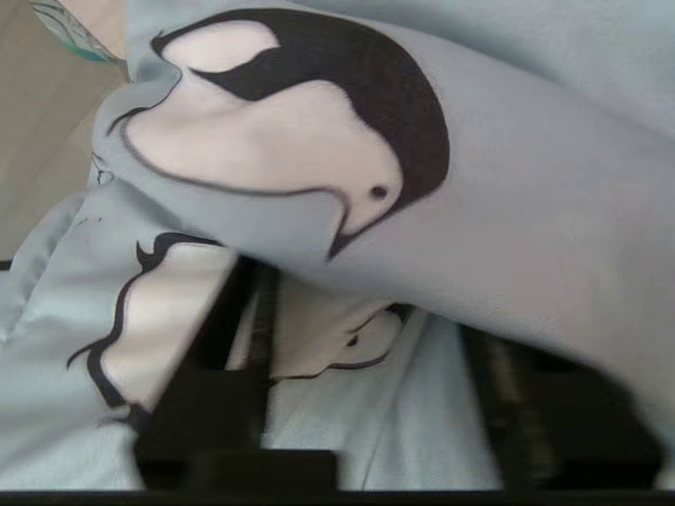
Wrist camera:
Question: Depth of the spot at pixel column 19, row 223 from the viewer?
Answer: ~89.2 centimeters

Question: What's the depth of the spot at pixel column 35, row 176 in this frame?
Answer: ~87.0 centimeters

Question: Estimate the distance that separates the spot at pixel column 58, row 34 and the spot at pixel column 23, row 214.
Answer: ~35.1 centimeters

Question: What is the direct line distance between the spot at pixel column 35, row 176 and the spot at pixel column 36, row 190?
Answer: ~2.9 centimeters

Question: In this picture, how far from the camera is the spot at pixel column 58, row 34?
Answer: ~79.5 centimeters

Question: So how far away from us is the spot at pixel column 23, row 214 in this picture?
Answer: ~88.9 centimeters

